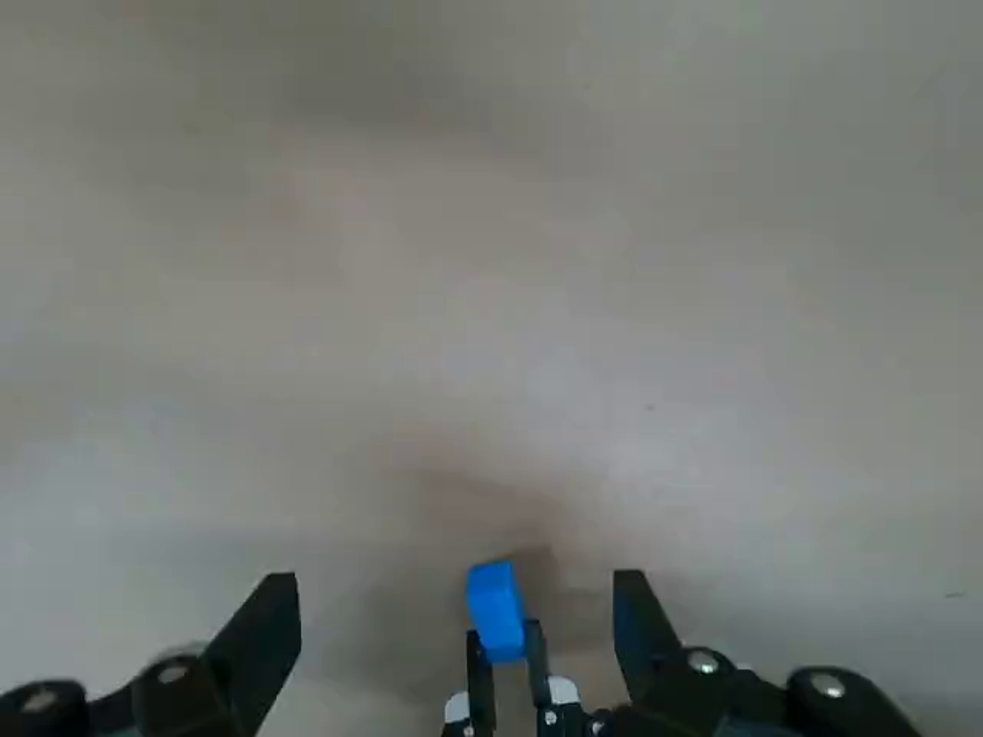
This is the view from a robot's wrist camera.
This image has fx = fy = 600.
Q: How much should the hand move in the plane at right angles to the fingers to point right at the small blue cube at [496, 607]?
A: 1.0 cm right; 5.4 cm down.
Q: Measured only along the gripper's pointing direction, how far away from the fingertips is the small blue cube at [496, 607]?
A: 8.6 cm.
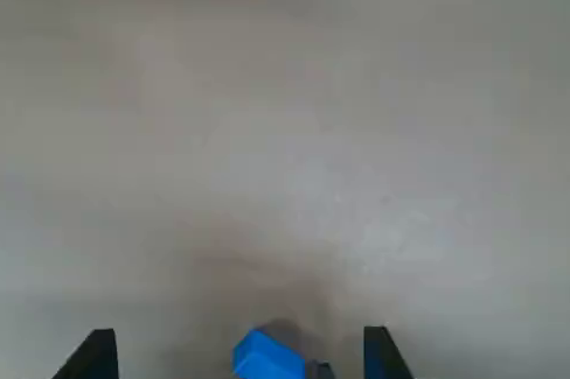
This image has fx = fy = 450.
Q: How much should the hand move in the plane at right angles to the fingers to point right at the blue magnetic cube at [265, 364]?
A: 0.6 cm right; 6.0 cm down.
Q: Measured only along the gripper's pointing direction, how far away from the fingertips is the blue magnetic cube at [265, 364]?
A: 8.5 cm.
